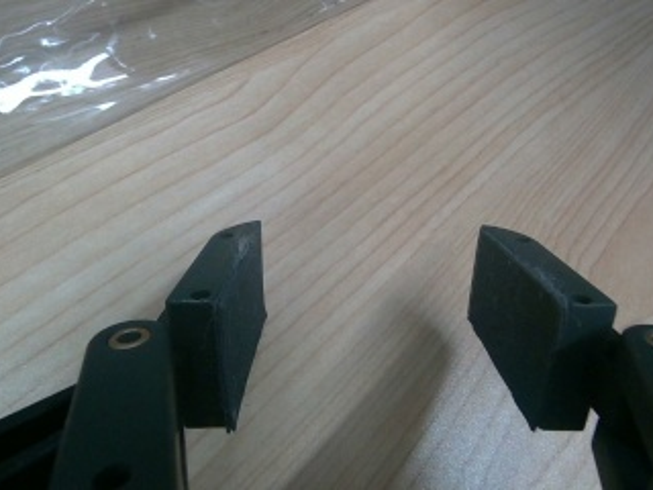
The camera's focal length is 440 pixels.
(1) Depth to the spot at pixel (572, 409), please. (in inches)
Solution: roughly 2.8 in
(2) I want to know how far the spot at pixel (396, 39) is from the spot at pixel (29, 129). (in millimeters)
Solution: roughly 132 mm
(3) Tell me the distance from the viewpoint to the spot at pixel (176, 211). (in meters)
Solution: roughly 0.118 m
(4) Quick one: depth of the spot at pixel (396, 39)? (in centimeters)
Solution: roughly 17.5 cm
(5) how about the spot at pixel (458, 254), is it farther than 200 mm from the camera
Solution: no
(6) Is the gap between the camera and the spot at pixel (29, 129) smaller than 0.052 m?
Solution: no
